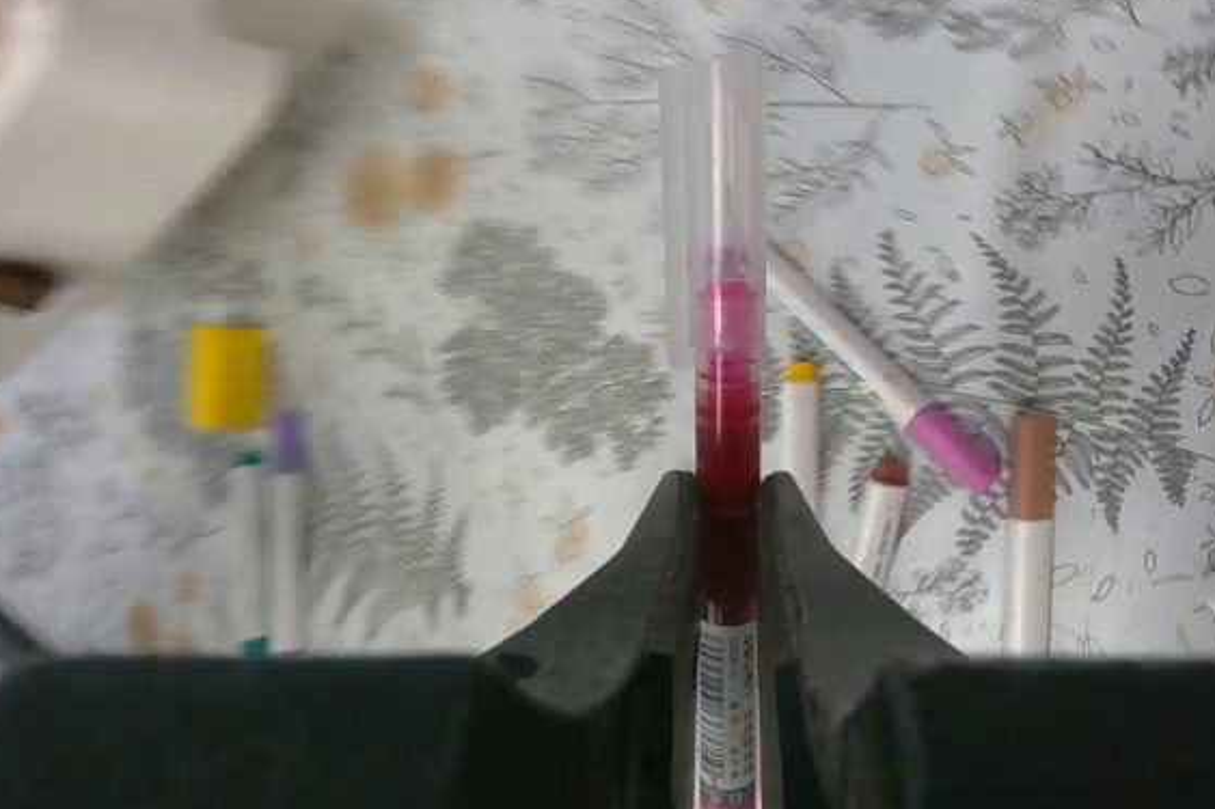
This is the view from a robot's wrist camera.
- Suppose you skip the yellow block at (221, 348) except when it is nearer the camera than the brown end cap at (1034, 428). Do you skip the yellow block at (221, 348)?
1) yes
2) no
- 1
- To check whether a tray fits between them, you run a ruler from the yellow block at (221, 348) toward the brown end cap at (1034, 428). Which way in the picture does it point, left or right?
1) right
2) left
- 1
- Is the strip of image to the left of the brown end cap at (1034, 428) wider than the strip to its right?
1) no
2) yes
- 2
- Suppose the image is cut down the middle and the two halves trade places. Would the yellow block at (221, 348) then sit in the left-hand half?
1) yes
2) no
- 2
